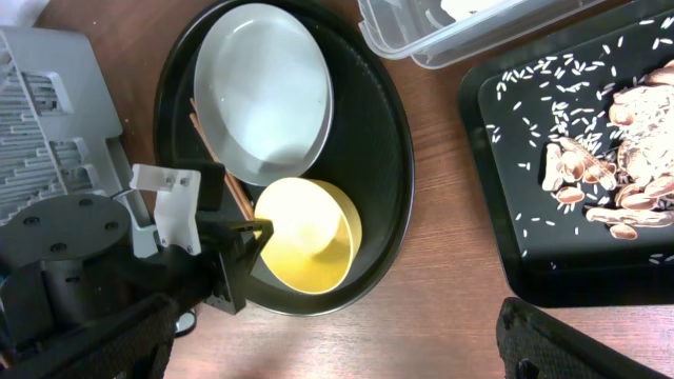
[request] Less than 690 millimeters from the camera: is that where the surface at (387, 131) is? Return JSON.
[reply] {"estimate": true}
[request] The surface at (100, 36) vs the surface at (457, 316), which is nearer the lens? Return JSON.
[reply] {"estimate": "surface at (457, 316)"}
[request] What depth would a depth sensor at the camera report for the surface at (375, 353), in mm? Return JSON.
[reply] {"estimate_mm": 392}
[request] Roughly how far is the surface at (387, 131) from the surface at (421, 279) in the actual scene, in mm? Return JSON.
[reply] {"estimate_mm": 151}
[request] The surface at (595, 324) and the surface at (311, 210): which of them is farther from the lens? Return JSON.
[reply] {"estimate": "surface at (311, 210)"}
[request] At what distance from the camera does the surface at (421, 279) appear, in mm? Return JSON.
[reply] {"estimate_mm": 341}
